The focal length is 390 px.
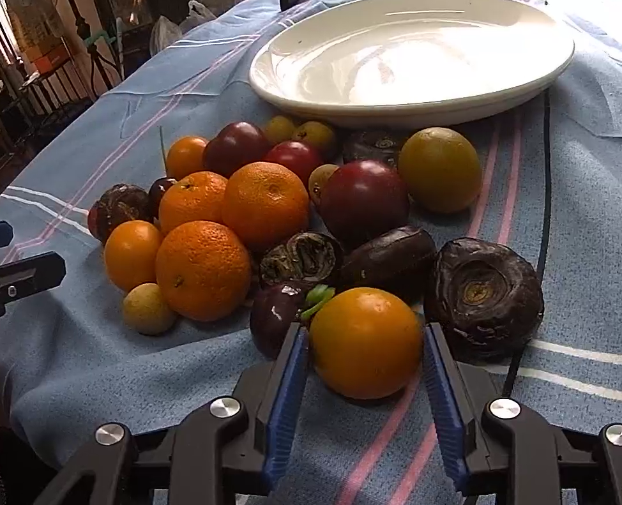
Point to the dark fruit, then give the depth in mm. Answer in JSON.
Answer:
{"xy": [485, 299], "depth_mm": 124}

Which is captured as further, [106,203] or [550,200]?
[106,203]

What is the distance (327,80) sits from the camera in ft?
0.98

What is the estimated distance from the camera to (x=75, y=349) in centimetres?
16.8

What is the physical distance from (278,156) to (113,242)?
10.0cm

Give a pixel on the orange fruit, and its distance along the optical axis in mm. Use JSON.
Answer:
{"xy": [365, 343], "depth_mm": 110}

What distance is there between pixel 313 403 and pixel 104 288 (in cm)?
15.1

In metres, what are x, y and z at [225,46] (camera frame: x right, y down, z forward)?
(-0.121, -0.267, 0.459)

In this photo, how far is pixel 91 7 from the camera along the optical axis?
155.9 cm

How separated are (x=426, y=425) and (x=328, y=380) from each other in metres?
0.04

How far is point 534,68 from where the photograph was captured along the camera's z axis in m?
0.23

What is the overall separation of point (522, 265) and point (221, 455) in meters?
0.12

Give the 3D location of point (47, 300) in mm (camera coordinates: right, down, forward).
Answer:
(-162, 30, 200)

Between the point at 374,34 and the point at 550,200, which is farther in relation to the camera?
the point at 374,34

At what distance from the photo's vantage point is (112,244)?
189 mm

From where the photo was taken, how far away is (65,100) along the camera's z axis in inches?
104.53

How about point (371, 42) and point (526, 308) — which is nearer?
point (526, 308)

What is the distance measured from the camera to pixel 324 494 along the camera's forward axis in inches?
4.07

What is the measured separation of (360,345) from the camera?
0.361 ft
